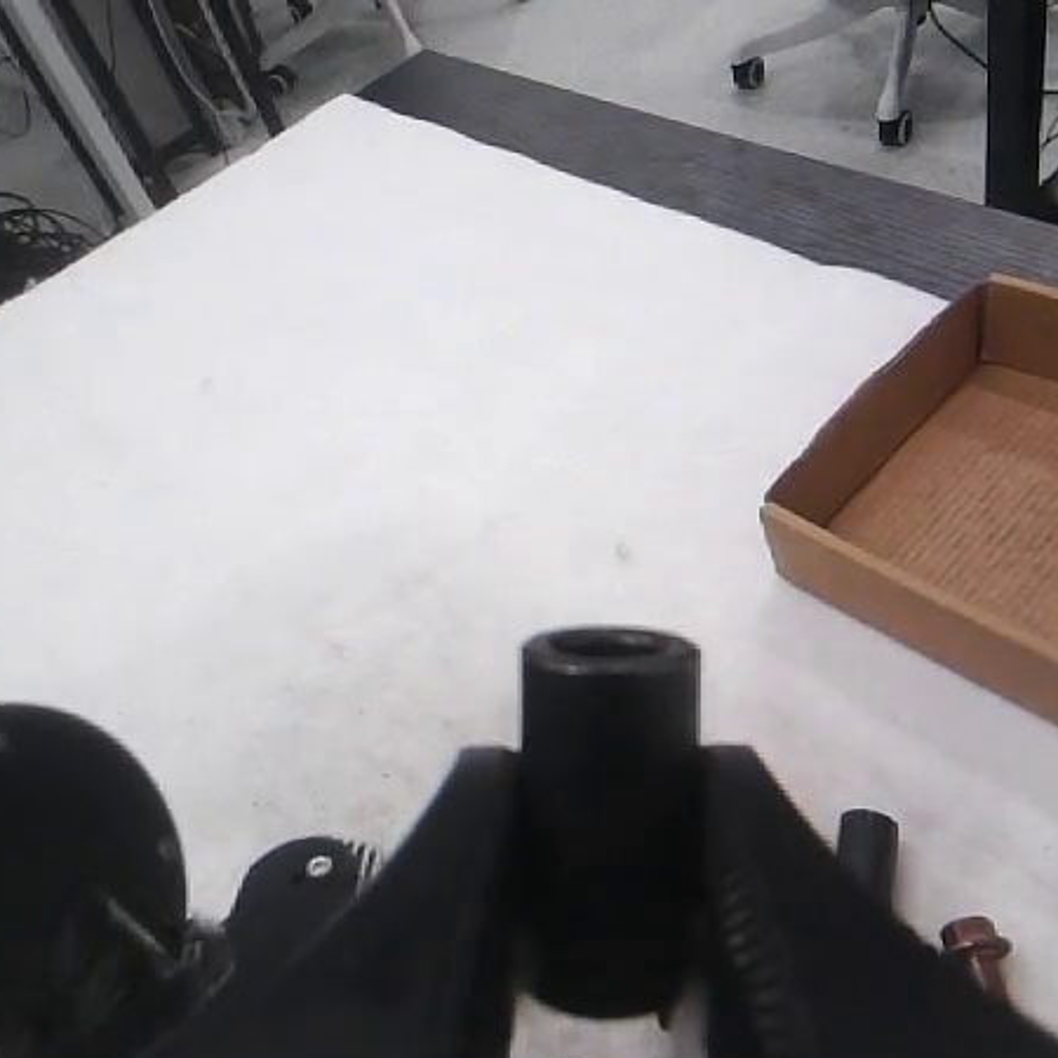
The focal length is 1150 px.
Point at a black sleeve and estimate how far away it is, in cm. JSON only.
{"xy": [607, 708], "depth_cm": 10.3}
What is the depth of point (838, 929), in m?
0.082
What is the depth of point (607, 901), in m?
0.104
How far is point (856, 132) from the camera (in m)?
1.947
